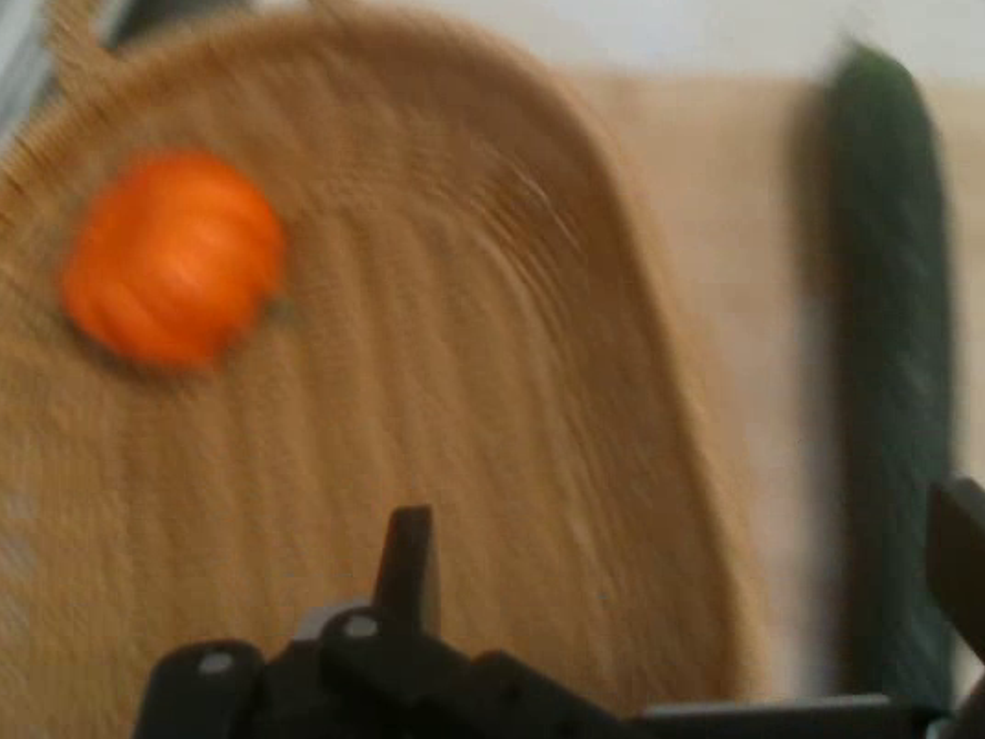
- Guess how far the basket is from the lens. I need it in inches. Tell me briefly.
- It's about 15.8 in away.
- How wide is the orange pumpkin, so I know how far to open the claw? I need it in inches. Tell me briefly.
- Approximately 3.0 in.
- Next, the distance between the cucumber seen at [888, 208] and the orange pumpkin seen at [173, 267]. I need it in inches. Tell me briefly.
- About 9.4 in, straight-line.
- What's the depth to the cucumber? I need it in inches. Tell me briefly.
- It's 14.3 in away.
